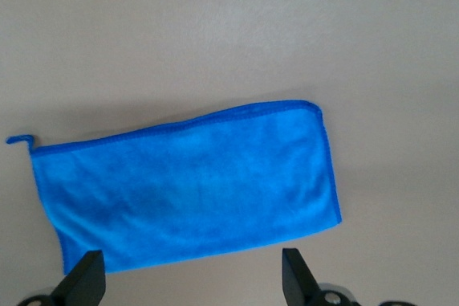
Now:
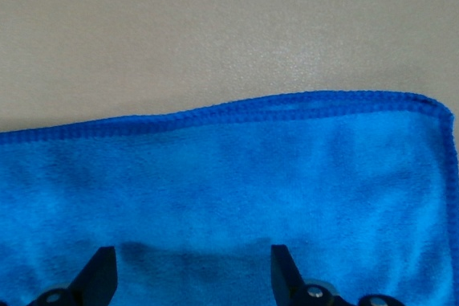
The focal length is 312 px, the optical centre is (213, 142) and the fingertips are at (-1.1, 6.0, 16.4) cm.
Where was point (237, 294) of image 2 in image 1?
[226, 205]
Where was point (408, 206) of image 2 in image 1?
[307, 154]
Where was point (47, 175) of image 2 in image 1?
[129, 156]
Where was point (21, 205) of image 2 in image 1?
[117, 171]
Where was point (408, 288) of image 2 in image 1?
[310, 194]
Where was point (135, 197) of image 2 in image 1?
[172, 163]
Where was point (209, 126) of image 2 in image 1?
[204, 125]
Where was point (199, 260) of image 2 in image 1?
[206, 190]
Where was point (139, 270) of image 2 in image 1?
[177, 197]
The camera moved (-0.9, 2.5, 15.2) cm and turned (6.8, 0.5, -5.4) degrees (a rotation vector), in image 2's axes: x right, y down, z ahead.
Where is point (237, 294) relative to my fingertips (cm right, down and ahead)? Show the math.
Same point in image 1: (226, 205)
Lens distortion: small
Without the rotation = (226, 205) rotated by (-6.8, -0.5, 5.4) degrees = (216, 245)
Shift in y = 245 - 294 = -49 px
Pixels from centre = 245 - 142 = 103 px
Depth = (focal length · move down - pixels from centre · move ahead) / shift = (312 · 2.5 - 103 · 15.2) / (-49) = (780 - 1565.6) / (-49) = -785.6 / (-49) = 16.0 cm
Right of the camera = (x - centre x) · depth / focal length = (237 - 213) · 16.0 / 312 = 1.2 cm
Down from the camera = (y - centre y) · depth / focal length = (294 - 142) · 16.0 / 312 = 7.8 cm
From the fingertips = (right, down, depth) - fingertips = (1.2, 7.8, 16.0) - (-1.1, 6.0, 16.4) = (2.3, 1.8, -0.4) cm
Between the fingers? no
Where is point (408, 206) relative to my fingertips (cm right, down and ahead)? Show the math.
Same point in image 1: (307, 154)
Lens distortion: small
Without the rotation = (307, 154) rotated by (-6.8, -0.5, 5.4) degrees = (302, 200)
Shift in x = 302 - 408 = -106 px
Pixels from centre = 302 - 213 = 89 px
Depth = (focal length · move right - pixels from centre · move ahead) / shift = (312 · (-0.9) - 89 · 15.2) / (-106) = (-280.8 - 1352.8) / (-106) = -1633.6 / (-106) = 15.4 cm
Right of the camera ≈ 9.8 cm
Down from the camera ≈ 3.2 cm
From the fingertips = (right, down, depth) - fingertips = (9.8, 3.2, 15.4) - (-1.1, 6.0, 16.4) = (10.9, -2.8, -1.0) cm
Between the fingers? no
